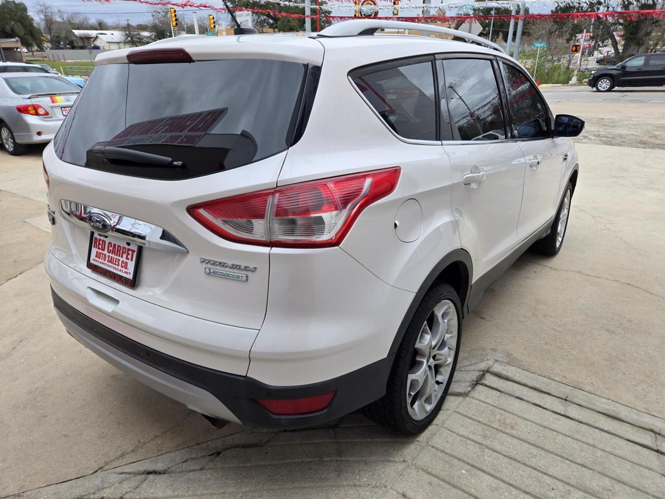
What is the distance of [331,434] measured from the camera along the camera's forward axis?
242 centimetres

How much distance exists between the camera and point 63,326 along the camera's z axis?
11.4ft

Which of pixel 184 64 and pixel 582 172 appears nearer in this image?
pixel 184 64

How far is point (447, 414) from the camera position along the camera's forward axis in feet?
8.30

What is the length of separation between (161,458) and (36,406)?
88 cm

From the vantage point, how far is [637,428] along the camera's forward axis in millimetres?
2420

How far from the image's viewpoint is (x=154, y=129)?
1.95 meters

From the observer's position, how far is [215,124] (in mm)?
1811

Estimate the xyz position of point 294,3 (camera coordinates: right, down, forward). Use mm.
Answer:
(-1147, -7493, 15016)

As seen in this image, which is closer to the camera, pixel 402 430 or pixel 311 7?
pixel 402 430

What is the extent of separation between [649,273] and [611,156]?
230 inches

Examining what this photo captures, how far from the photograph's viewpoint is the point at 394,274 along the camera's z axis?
1.89 metres

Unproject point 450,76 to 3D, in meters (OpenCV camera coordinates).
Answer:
(0.62, -0.91, 2.58)

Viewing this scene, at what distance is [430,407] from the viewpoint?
241 centimetres

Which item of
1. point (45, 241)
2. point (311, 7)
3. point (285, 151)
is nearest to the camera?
point (285, 151)

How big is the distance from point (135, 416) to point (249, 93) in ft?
5.91

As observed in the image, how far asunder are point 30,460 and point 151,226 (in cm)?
138

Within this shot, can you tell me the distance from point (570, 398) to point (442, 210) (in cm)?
132

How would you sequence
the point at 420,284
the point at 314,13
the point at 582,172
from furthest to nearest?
1. the point at 314,13
2. the point at 582,172
3. the point at 420,284

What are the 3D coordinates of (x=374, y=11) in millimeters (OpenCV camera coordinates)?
(1625, -9254, 19156)

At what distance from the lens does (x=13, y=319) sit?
3557mm

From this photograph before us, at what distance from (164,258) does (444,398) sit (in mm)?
1553

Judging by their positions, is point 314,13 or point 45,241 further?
point 314,13
